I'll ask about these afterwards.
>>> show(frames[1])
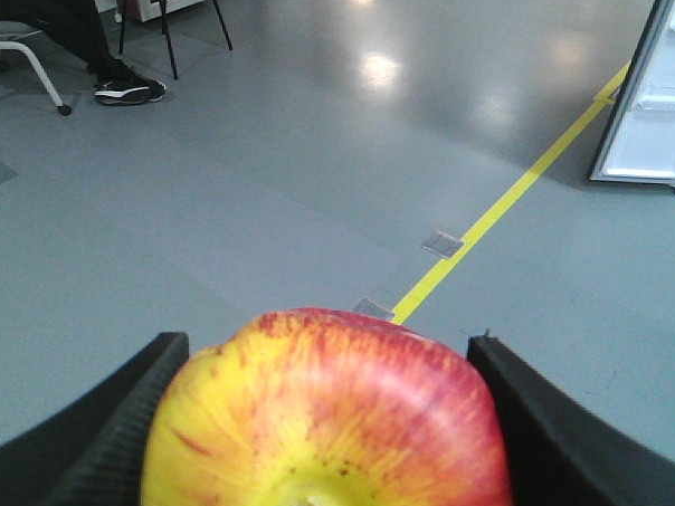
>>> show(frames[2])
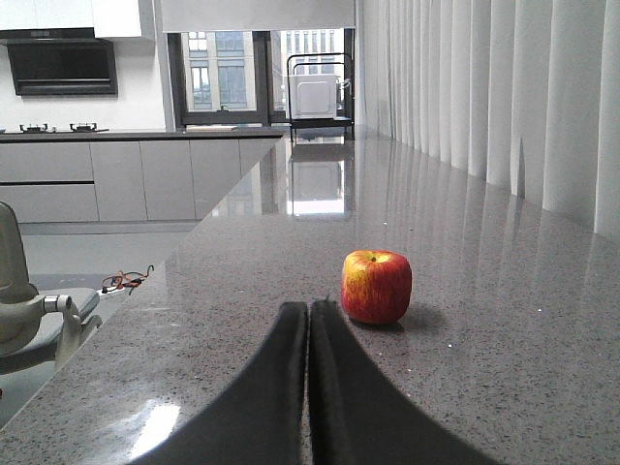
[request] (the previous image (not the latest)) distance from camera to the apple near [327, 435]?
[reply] around 0.09m
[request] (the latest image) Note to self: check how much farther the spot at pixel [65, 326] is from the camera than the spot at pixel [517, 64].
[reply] around 0.30m
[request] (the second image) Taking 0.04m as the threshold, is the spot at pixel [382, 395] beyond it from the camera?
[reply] yep
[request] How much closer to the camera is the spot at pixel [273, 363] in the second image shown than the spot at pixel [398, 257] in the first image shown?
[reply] 1.79m
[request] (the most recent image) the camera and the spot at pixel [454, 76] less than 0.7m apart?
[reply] nope
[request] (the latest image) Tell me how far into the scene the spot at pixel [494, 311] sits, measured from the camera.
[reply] around 0.49m
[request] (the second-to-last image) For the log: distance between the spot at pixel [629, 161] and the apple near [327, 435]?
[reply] around 2.29m
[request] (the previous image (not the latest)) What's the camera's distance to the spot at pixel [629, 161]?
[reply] around 2.07m
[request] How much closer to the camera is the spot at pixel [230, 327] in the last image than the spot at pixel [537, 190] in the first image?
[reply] 1.70m
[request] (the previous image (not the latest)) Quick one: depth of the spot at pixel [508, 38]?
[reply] around 3.28m
